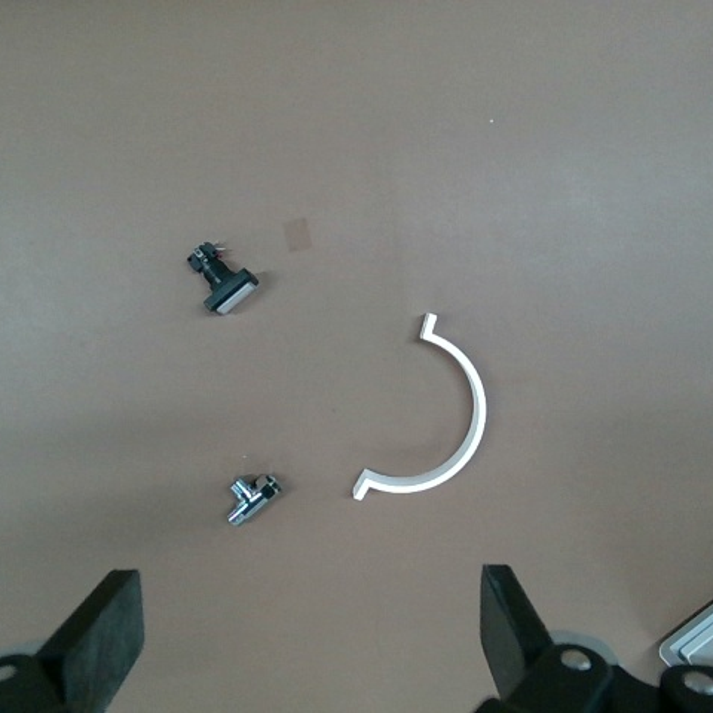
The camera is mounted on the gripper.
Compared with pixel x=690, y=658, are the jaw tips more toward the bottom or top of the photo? The jaw tips are closer to the top edge than pixel x=690, y=658.
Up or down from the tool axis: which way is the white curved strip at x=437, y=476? It's down.
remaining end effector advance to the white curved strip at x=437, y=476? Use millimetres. Something like 401 mm.
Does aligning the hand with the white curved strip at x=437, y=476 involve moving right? yes
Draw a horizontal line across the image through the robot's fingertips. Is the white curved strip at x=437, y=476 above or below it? The white curved strip at x=437, y=476 appears above the robot's fingertips in the image.
